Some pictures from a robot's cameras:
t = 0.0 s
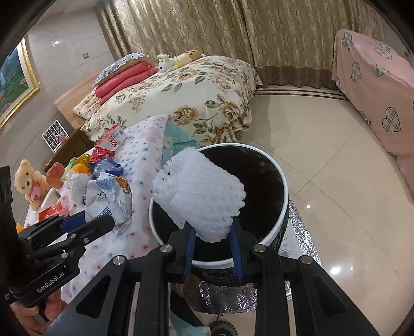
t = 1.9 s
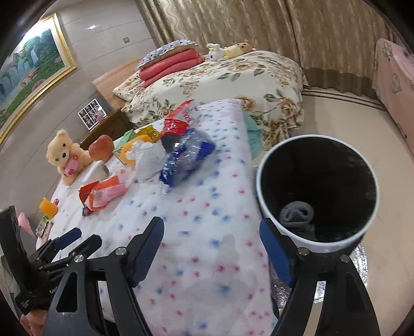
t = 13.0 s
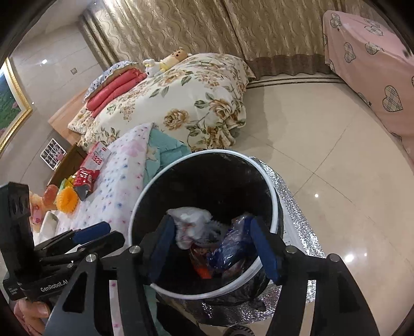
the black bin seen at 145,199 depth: 23.7 centimeters
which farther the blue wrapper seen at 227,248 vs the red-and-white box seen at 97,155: the red-and-white box
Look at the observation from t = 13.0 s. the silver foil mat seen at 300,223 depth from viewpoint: 35.3 centimeters
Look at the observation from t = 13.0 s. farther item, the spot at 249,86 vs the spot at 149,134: the spot at 249,86
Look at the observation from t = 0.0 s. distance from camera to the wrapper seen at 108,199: 15.4 centimeters
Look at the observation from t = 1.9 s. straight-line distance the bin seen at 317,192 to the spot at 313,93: 157.4 centimeters
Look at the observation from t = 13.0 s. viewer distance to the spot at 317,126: 79.6 centimeters
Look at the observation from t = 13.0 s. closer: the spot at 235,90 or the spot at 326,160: the spot at 326,160
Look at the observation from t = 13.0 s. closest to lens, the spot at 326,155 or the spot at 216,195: the spot at 216,195
